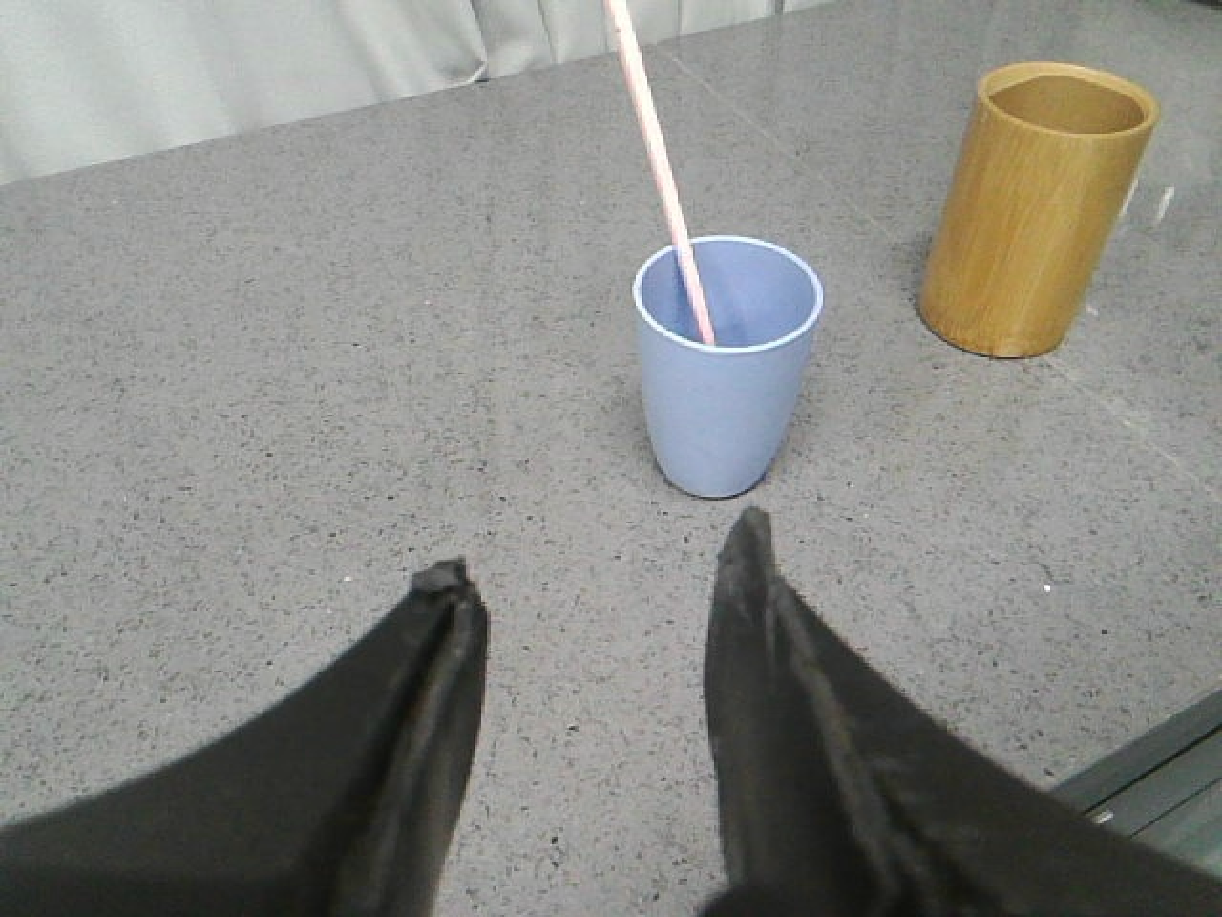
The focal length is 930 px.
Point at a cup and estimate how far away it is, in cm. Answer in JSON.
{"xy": [718, 402], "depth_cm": 38.2}
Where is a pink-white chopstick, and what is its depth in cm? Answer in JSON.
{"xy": [631, 56], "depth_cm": 35.1}
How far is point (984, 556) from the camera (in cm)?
41.9
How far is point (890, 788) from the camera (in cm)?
7.2
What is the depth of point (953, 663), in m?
0.381
